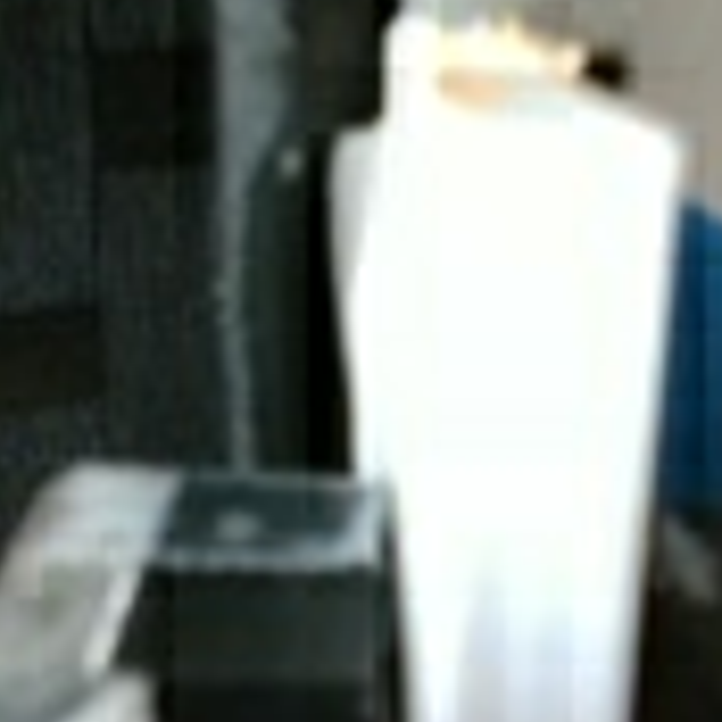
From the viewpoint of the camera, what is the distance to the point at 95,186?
29.7 centimetres

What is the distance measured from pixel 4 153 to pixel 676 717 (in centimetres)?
25.4

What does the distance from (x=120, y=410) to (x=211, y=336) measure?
0.031 meters

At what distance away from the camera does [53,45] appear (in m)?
0.280

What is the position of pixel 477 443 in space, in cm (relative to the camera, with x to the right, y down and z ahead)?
(0.6, 0.4, 6.0)

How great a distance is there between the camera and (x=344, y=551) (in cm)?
6.8

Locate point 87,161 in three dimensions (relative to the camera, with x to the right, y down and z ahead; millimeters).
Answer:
(-62, -45, 294)

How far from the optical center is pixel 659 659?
0.210ft

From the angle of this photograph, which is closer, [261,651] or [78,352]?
[261,651]

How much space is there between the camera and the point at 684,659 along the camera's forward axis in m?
0.061

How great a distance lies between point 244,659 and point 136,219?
9.87 inches

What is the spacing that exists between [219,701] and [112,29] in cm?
24.2

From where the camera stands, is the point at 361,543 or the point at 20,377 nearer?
the point at 361,543

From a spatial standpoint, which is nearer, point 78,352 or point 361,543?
point 361,543

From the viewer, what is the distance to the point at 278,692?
60 millimetres

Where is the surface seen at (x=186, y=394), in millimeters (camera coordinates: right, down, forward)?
(-45, 9, 326)

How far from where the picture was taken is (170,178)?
29.9 cm

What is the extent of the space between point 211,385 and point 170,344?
1.6 centimetres

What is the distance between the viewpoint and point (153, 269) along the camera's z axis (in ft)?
1.014

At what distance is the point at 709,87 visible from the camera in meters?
0.269

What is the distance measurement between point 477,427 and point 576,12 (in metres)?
0.215
